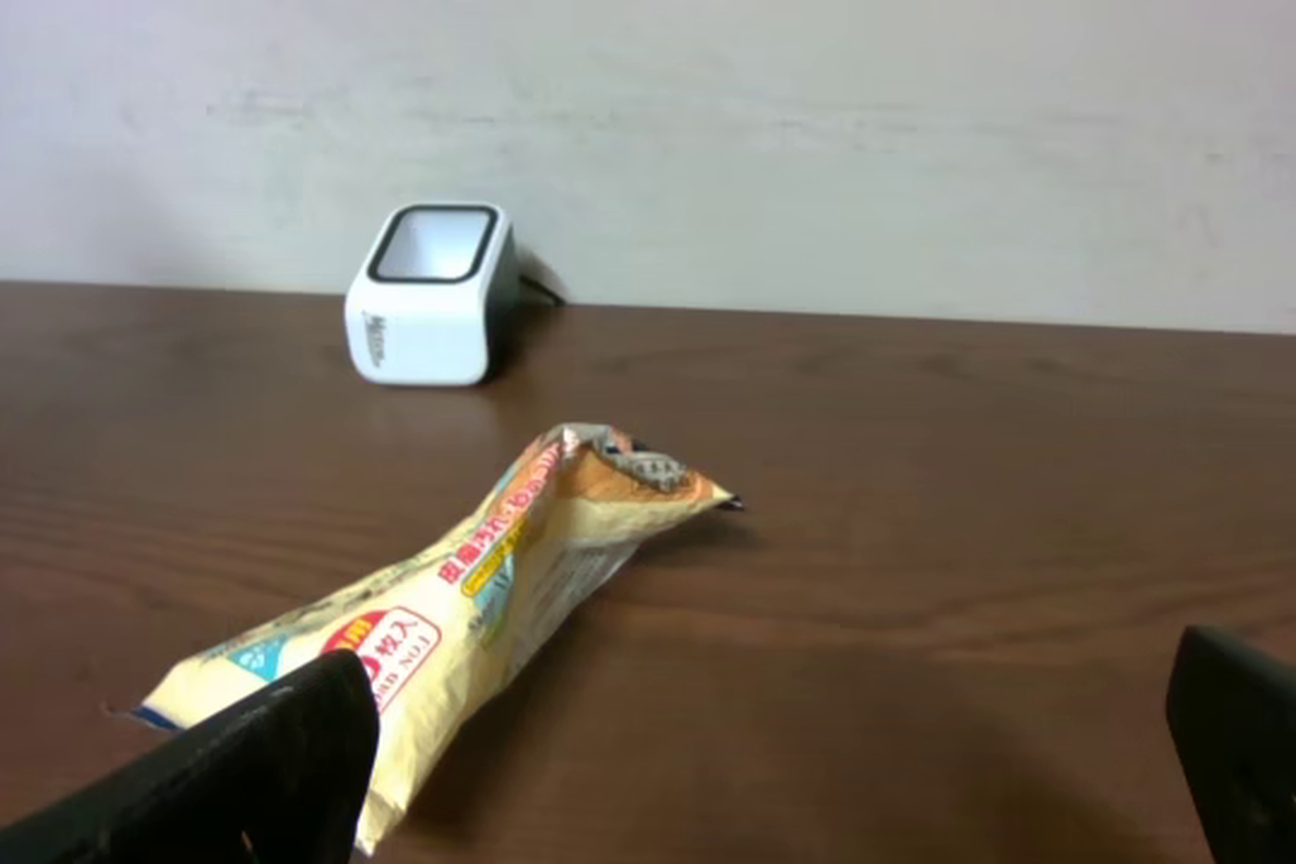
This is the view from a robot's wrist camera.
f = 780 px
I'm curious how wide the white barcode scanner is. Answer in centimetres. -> approx. 10.1 cm
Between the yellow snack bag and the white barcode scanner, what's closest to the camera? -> the yellow snack bag
